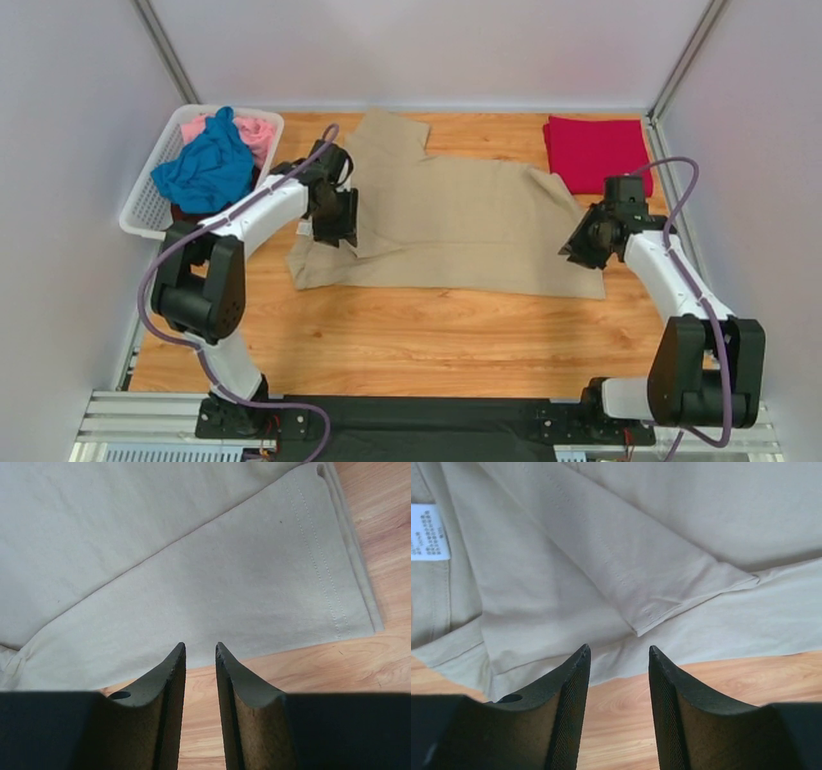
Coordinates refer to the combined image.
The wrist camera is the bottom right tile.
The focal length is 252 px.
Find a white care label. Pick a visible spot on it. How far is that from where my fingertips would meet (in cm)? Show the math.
Where the fingertips would meet: pixel (618, 652), depth ≈ 14.9 cm
White care label: pixel (426, 532), depth ≈ 14.2 cm
Ahead = object depth - fingertip depth = 14.2 - 14.9 = -0.7 cm
Right of the fingertips ≈ -11.1 cm
Down from the fingertips ≈ -6.9 cm
Distance = sqrt(ahead^2 + right^2 + down^2) = sqrt((-0.7)^2 + (-11.1)^2 + (-6.9)^2) = 13.1 cm
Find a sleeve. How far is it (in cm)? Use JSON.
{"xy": [668, 584], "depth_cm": 18.4}
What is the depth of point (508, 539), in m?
0.15
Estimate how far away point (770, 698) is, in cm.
30.1
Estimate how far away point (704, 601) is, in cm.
20.4
